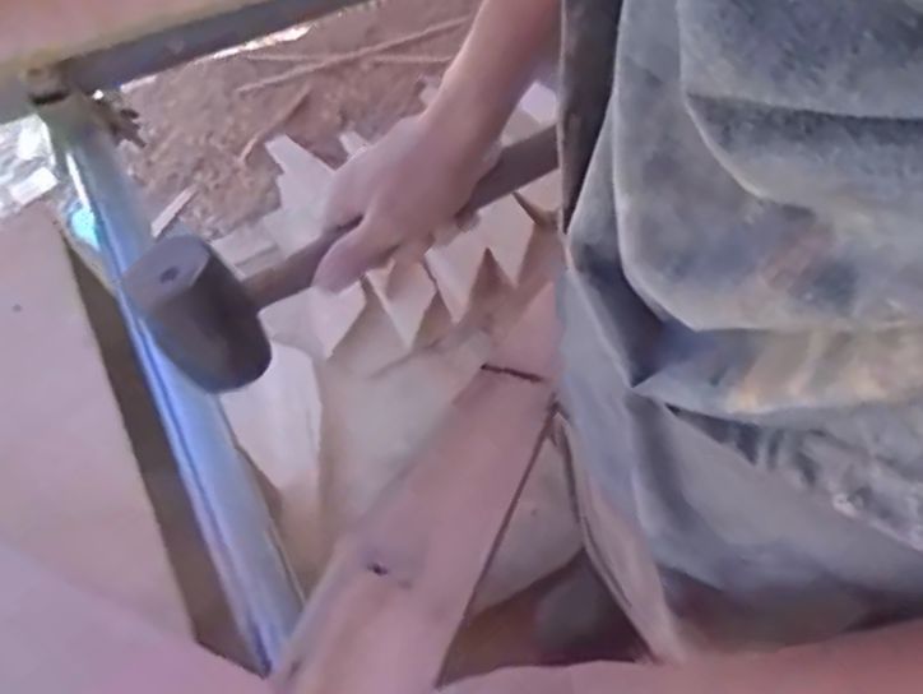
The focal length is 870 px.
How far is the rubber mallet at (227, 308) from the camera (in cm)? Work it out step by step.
Opposite edges: (122, 289), (556, 163)
True size ≈ 28.0 cm
Apparent size = √((556 - 122)² + (289 - 163)²) = 452 px
Distance = focal length × true size / apparent size = 870 × 28.0 / 452 = 53.9 cm
